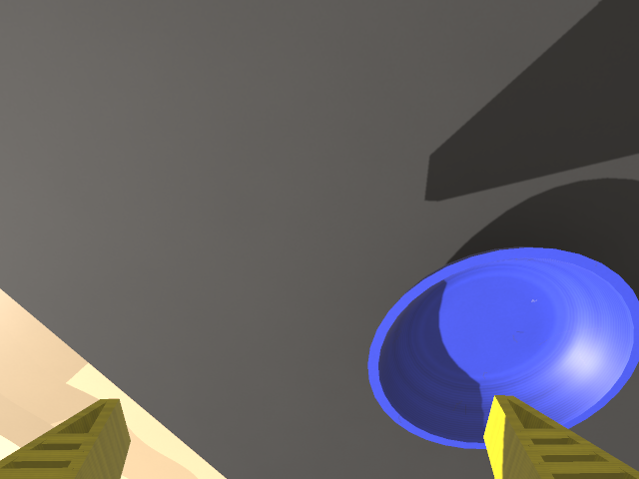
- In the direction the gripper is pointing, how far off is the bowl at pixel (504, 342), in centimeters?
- 4.8 centimeters.
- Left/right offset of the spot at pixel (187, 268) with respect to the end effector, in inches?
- 1.4 inches to the left.
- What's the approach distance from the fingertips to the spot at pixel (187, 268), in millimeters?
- 54 millimeters.
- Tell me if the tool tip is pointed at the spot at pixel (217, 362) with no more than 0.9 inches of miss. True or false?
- False.
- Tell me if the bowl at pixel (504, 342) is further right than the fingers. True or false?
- True.
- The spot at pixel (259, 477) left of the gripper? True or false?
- True.
